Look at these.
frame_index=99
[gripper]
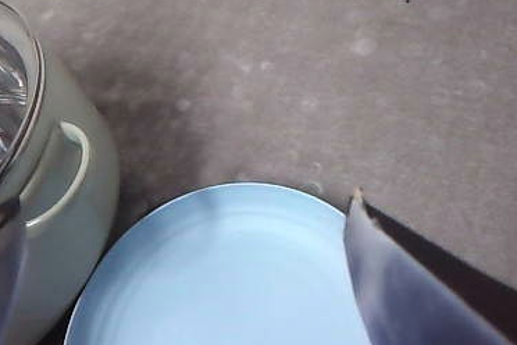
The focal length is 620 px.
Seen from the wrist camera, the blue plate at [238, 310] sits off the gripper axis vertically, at 7.4in down.
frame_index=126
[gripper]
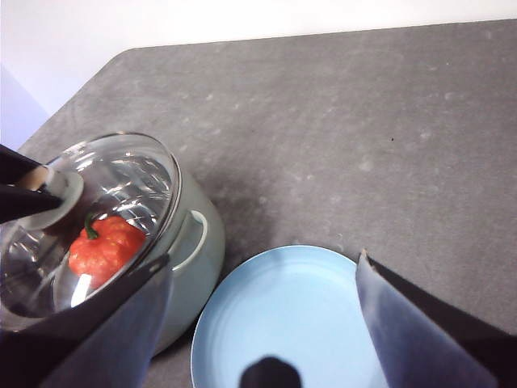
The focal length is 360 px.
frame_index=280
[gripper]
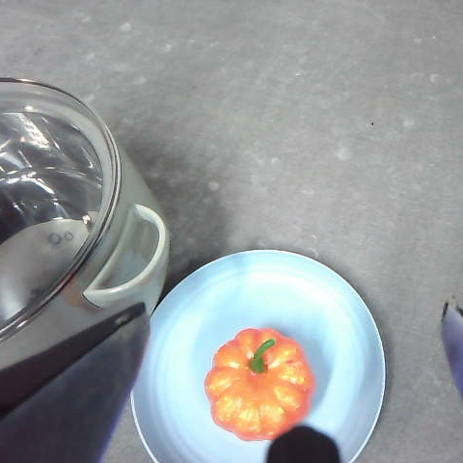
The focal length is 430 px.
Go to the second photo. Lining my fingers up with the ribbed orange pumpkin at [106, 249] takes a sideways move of 6.5in left.
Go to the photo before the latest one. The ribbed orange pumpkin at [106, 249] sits 15.0in from the camera.
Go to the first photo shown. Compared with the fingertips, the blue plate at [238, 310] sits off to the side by 1.3in right.
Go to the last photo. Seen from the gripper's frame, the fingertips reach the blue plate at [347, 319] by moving 1.8in right, 5.4in down and 8.2in forward.
